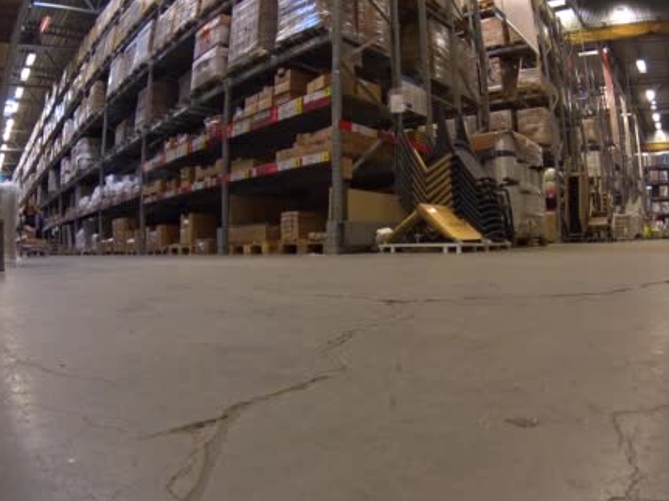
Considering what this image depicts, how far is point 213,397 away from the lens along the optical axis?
65 centimetres

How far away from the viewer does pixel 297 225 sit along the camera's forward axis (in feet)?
19.4

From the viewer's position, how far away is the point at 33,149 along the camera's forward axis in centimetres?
2002

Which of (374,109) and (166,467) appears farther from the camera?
(374,109)

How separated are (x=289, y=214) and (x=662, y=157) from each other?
90.1 feet

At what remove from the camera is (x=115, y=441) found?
1.73ft

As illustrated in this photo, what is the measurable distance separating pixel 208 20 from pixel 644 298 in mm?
7270

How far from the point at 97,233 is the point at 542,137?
1051cm

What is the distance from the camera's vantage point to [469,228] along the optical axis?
5.23 m

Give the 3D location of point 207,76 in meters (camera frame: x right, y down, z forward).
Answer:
(-1.68, -2.32, 6.81)

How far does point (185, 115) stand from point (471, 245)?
5676mm

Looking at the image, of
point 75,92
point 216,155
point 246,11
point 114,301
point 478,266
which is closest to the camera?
point 114,301

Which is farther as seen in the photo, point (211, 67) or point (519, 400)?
point (211, 67)

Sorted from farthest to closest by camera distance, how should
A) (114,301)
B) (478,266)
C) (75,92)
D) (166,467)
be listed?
(75,92) > (478,266) > (114,301) > (166,467)

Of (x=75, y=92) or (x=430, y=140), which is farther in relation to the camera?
(x=75, y=92)

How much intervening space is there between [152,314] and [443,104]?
6.45 meters

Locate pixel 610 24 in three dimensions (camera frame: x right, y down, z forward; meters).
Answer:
(9.62, -7.88, 16.92)

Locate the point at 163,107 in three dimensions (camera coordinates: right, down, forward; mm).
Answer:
(-3044, -2563, 9223)

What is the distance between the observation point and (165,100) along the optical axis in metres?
9.27

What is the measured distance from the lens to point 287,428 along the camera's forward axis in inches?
21.3

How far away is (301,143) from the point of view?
578cm

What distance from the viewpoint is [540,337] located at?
35.9 inches

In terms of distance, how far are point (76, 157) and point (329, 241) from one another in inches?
385
